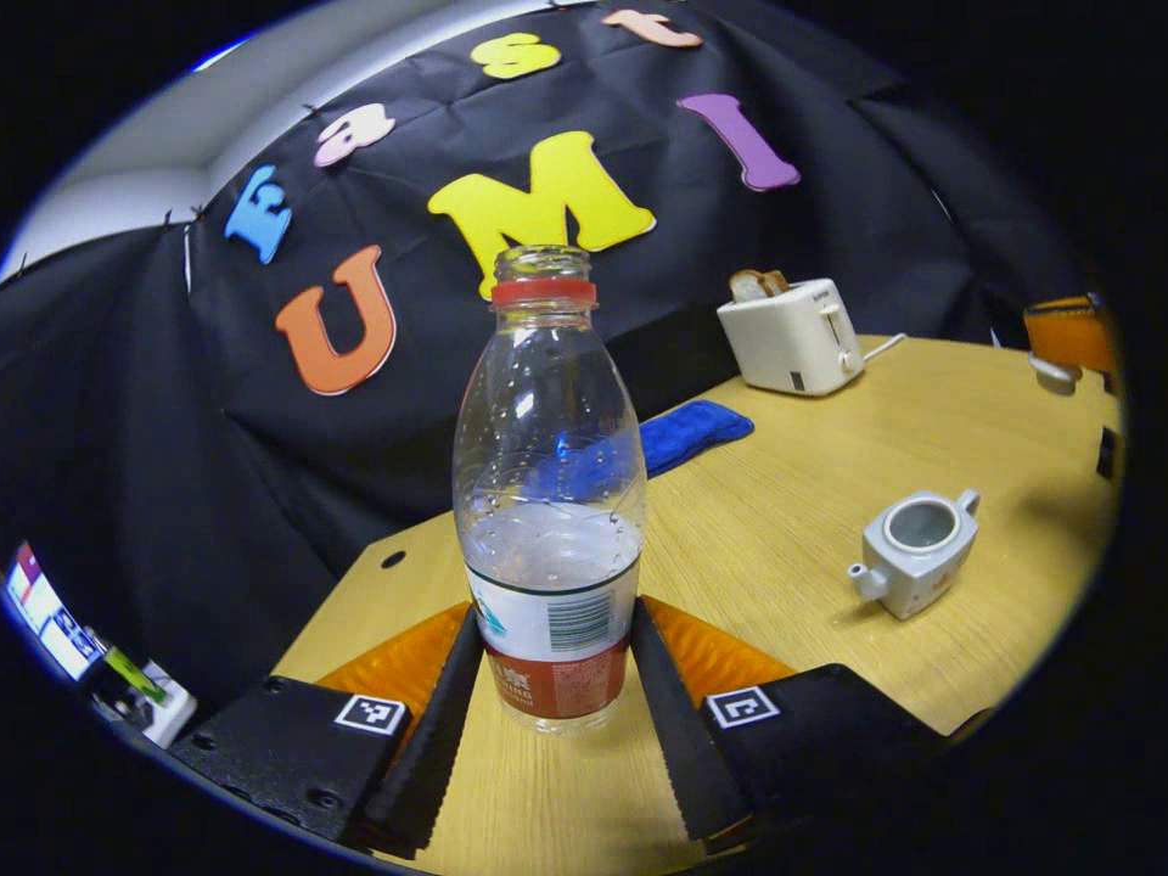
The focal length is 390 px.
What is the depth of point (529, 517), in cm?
9.5
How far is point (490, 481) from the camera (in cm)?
9.7
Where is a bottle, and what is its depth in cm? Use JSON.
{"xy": [546, 439], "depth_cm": 9.4}
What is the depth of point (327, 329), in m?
0.639
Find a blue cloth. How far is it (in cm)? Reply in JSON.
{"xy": [677, 448], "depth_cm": 46.3}
